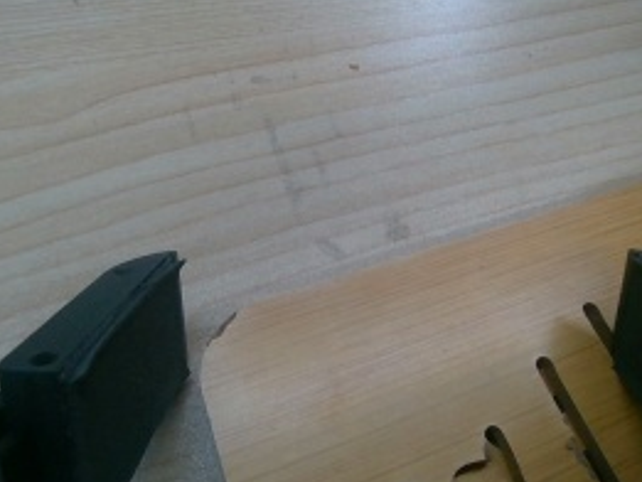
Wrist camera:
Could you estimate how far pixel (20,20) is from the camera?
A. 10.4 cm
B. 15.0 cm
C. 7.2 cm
B
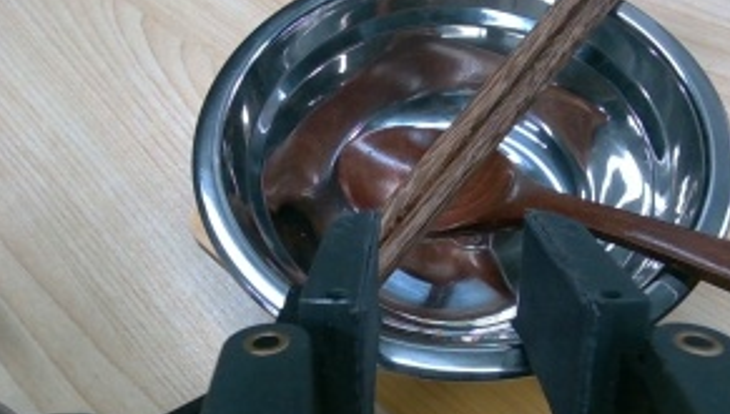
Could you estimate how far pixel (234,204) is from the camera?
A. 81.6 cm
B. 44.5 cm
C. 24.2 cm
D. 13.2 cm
D
